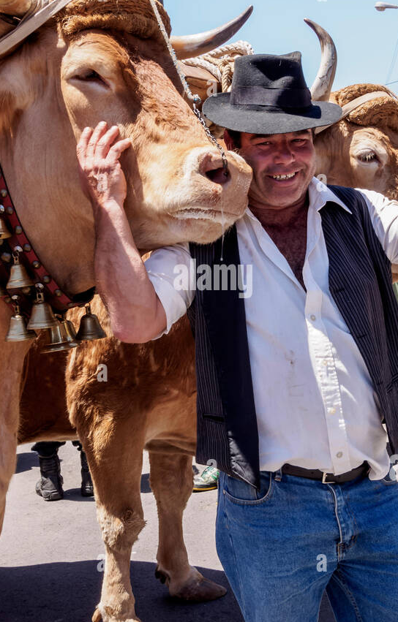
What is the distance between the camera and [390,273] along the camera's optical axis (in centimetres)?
267

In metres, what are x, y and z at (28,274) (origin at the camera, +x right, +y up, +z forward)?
(-0.51, 0.11, 2.55)

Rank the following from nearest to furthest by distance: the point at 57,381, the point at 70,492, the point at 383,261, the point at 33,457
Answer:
the point at 383,261 < the point at 57,381 < the point at 70,492 < the point at 33,457

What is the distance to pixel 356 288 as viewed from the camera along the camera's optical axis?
2.53m

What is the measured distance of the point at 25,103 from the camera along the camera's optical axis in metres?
2.49

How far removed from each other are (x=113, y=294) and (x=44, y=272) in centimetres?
34

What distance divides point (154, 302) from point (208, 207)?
1.13 feet

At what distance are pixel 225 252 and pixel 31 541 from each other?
365 cm

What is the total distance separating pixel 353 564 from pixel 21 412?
200 cm

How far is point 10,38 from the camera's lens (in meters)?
2.40

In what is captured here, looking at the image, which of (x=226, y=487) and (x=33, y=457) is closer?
(x=226, y=487)

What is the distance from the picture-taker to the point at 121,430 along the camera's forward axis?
3.79 meters

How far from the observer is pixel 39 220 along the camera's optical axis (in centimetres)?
253

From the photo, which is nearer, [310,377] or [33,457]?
[310,377]

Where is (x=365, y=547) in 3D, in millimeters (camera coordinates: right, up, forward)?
(481, -685, 2465)

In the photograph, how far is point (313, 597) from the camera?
250 centimetres

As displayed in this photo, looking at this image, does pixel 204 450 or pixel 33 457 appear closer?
pixel 204 450

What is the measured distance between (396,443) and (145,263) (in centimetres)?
92

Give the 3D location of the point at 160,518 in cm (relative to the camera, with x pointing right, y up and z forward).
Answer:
(-20, -110, 454)

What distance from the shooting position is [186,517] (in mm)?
5773

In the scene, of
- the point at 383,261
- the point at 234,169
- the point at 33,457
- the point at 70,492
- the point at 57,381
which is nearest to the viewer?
the point at 234,169

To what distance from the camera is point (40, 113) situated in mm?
2480

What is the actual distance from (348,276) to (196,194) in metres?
0.62
